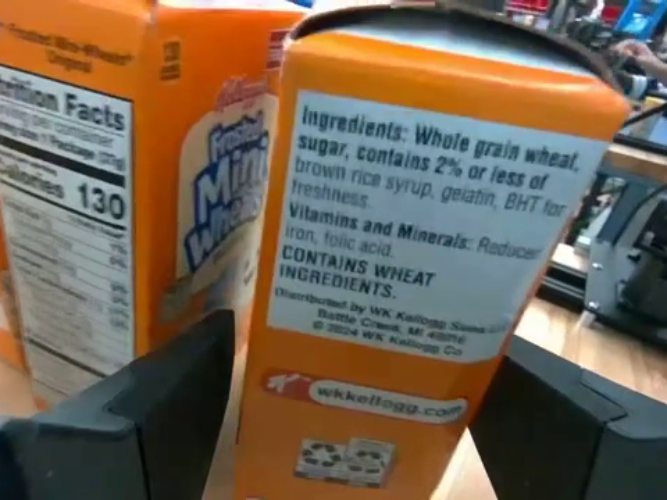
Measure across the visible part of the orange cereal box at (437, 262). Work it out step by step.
Real size: about 3.8 cm
Edge pixels: (261, 240), (541, 275)
Size in the image = sqrt((541 - 261)^2 + (275 - 240)^2) = 282 px
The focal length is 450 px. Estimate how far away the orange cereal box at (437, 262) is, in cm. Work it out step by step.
Distance = focal length * real size / size in the image = 450 * 3.8 / 282 = 6.1 cm
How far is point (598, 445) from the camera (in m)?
0.058
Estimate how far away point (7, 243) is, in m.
0.106
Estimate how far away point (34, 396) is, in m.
0.136
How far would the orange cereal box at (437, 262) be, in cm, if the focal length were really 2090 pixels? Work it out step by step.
Distance = focal length * real size / size in the image = 2090 * 3.8 / 282 = 28.2 cm
